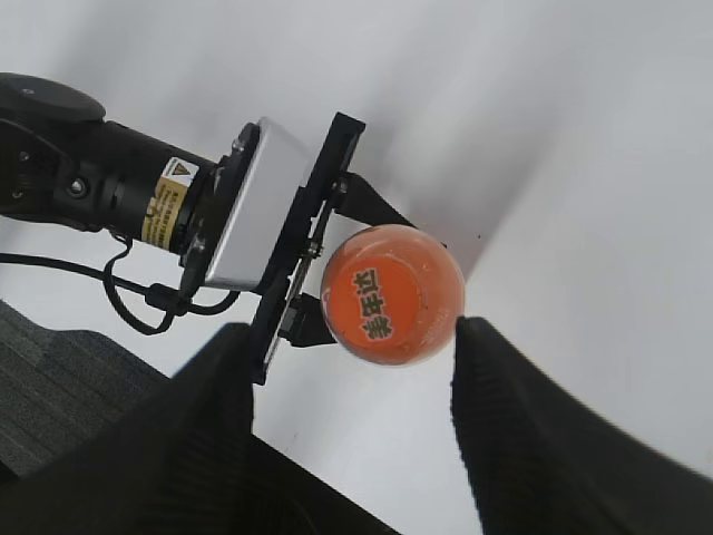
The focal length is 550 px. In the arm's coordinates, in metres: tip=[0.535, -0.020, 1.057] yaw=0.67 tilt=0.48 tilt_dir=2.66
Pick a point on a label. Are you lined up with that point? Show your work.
Label: at (179, 173)
Where the gripper would land: (385, 328)
Gap right in the image ≈ -0.124 m
Gap up in the image ≈ 0.068 m
Image right, in the arm's axes = (cos(yaw), sin(yaw)) = (cos(0.67), sin(0.67)) = (0.784, 0.621)
Image up, in the arm's axes = (-sin(yaw), cos(yaw)) = (-0.621, 0.784)
Move = gap right × image right + gap up × image up = -0.124 × (0.784, 0.621) + 0.068 × (-0.621, 0.784) = (-0.139, -0.024) m
New position = tip + move = (0.535, -0.020) + (-0.139, -0.024) = (0.396, -0.044) m
Distance to move = √((-0.139)² + (-0.024)²) = 0.141 m
Lined up (within 0.02 m)? 0.141 ≥ 0.02, so no
